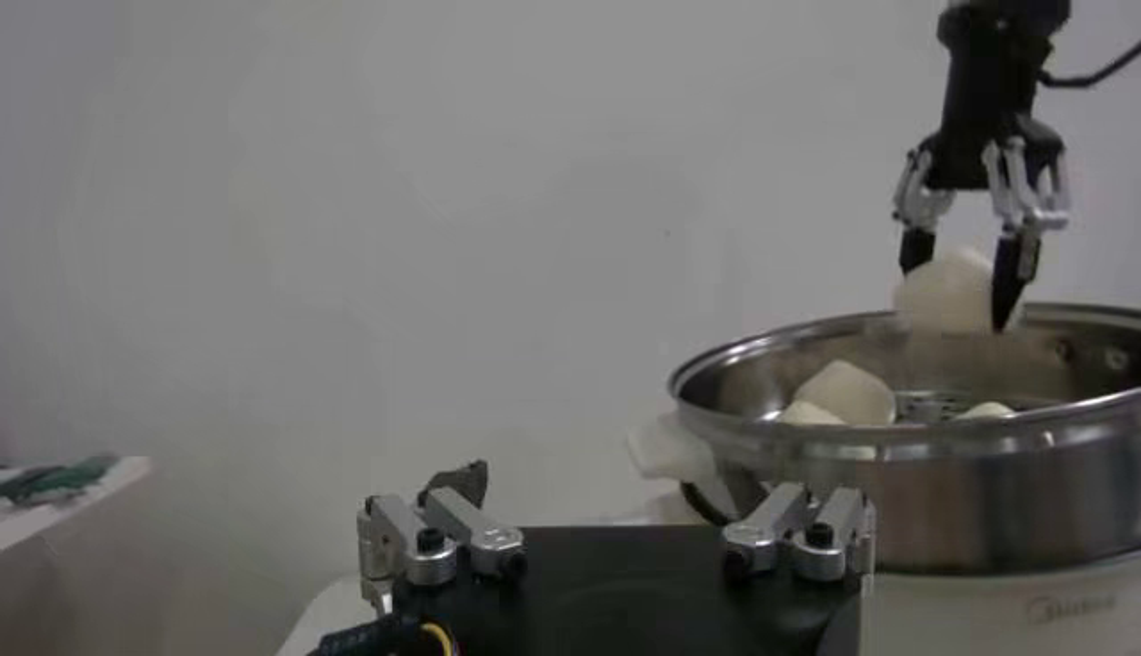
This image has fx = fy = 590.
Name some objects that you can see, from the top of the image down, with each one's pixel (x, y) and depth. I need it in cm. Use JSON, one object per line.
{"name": "stainless steel steamer pot", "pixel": [1020, 450], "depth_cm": 24.7}
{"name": "white electric cooker base", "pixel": [1095, 610], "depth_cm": 26.4}

